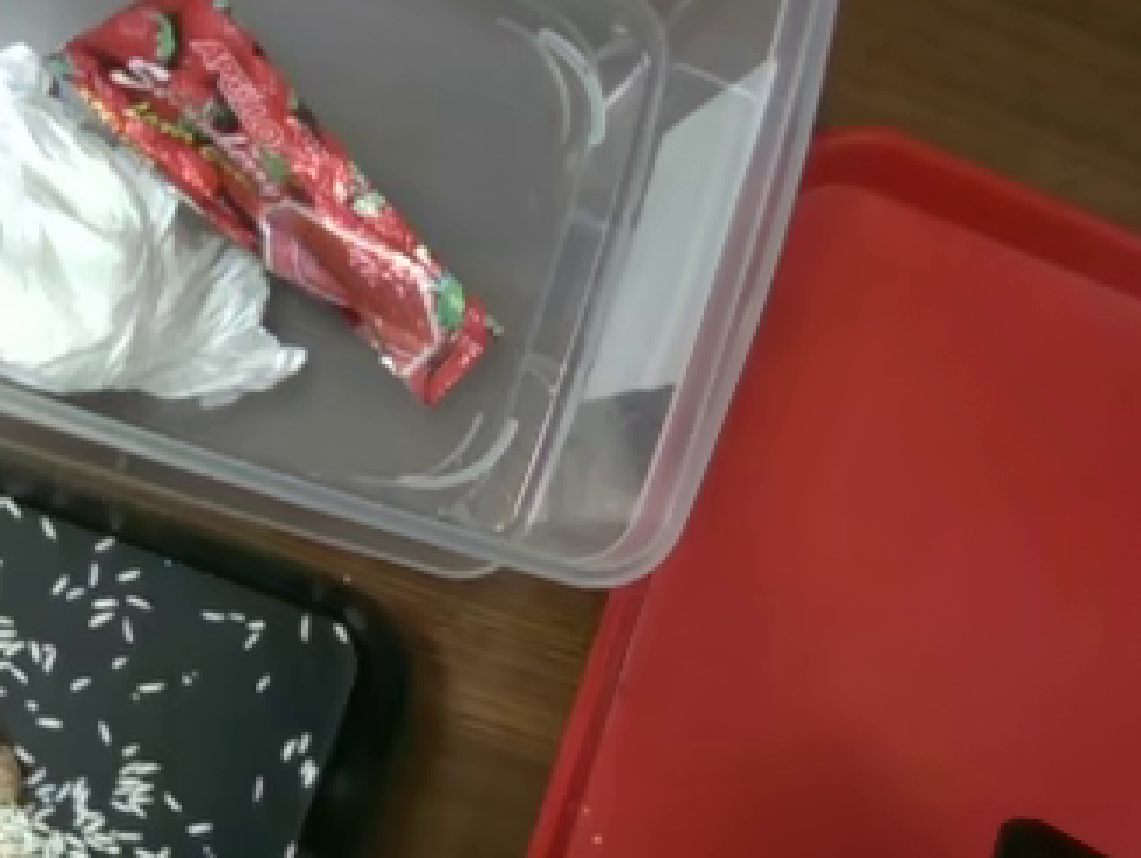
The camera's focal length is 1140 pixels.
Prompt: If the image were cropped to keep only x >= width / 2, would the part of the black tray seen at column 194, row 761 be cut out?
Response: yes

Prompt: If an object sitting exactly at the photo's centre swapped places with the red wrapper, which way would the red wrapper move, left or right?
Response: right

